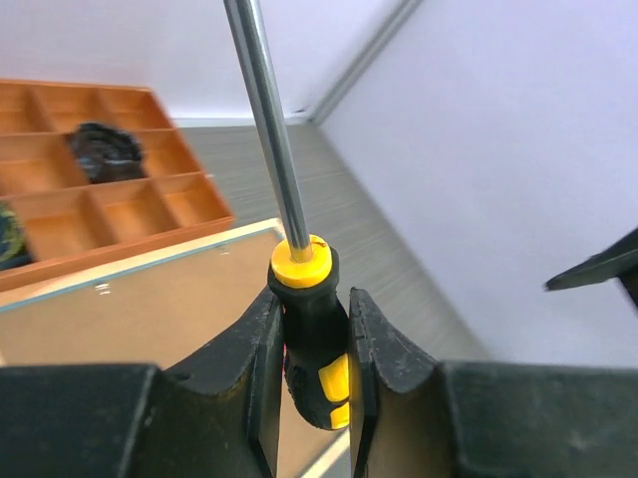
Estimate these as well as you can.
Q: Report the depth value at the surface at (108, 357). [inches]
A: Maybe 17.5 in.
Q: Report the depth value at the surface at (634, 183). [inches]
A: Maybe 28.3 in.
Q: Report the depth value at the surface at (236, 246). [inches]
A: Maybe 25.2 in.
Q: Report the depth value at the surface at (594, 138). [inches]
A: Maybe 29.0 in.
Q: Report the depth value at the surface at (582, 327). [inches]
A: Maybe 32.2 in.
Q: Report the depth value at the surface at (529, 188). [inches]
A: Maybe 32.0 in.
